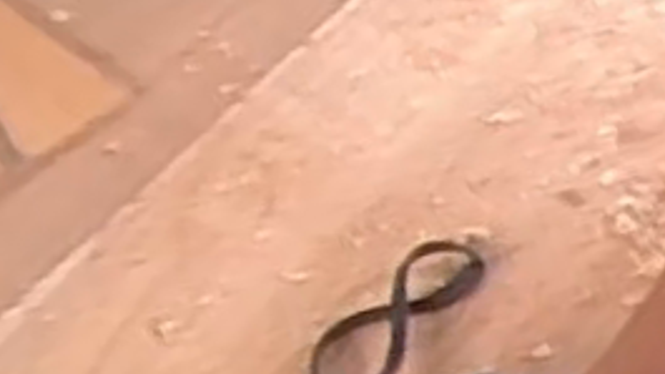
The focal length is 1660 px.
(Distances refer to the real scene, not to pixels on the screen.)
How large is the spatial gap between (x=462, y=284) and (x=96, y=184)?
0.124 meters

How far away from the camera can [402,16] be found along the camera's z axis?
0.609 meters

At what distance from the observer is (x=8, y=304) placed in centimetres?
51.2

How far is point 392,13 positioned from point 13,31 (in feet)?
0.446

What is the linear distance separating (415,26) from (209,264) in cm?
13.4

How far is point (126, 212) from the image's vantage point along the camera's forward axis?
539 millimetres

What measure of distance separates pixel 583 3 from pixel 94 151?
19.5 centimetres

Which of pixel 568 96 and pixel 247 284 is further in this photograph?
pixel 568 96

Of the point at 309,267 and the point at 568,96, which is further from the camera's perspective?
the point at 568,96

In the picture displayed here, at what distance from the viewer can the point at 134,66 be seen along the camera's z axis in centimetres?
58.5

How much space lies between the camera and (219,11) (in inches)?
23.75

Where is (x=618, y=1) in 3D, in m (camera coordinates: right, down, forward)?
(0.109, -0.070, 0.624)

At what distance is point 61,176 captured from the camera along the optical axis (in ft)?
1.784

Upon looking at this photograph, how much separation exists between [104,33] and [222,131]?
63 mm

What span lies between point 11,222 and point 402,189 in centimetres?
12.7

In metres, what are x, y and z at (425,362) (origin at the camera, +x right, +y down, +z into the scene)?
(0.028, 0.053, 0.506)

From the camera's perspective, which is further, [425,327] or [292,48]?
[292,48]

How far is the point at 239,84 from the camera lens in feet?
1.905

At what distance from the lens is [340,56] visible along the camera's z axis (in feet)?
1.947

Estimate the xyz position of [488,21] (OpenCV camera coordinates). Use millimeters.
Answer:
(58, -61, 611)

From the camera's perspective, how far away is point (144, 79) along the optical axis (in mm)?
582
